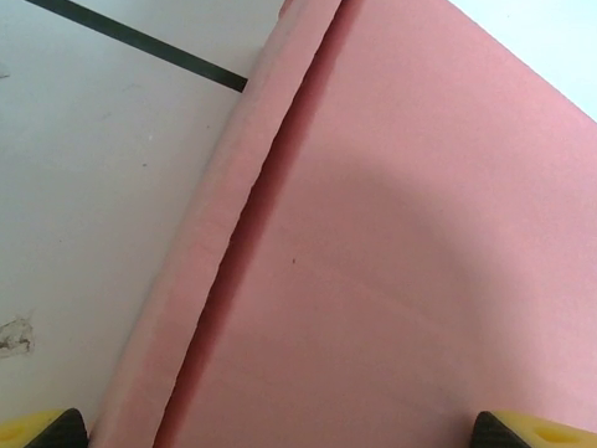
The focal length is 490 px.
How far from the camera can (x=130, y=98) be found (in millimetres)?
108

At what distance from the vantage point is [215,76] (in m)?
0.12

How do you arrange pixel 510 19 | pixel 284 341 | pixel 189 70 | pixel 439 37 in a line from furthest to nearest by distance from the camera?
pixel 510 19
pixel 189 70
pixel 439 37
pixel 284 341

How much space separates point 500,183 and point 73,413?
0.303 feet

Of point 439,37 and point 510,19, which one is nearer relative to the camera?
point 439,37

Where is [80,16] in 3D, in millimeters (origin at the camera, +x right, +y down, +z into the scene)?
(-47, -44, 105)

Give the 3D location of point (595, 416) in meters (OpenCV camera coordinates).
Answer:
(0.066, 0.043, 0.110)

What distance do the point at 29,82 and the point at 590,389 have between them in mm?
137

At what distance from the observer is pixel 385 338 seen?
81mm

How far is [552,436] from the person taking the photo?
79mm

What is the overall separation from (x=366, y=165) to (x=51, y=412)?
70mm

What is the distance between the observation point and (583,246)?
108 mm

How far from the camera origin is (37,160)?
0.322ft

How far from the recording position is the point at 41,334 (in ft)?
0.31

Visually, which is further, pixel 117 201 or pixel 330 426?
pixel 117 201

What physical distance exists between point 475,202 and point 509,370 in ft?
0.11

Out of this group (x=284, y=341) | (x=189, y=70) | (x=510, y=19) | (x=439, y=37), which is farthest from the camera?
(x=510, y=19)

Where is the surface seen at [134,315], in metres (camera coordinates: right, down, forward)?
(-0.036, 0.020, 0.103)

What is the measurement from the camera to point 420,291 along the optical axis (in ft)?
0.28

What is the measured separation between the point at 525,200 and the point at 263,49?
69 mm

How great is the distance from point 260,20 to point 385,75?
0.05 m

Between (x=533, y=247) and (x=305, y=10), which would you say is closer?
(x=305, y=10)

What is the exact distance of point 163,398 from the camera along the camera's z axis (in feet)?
0.21
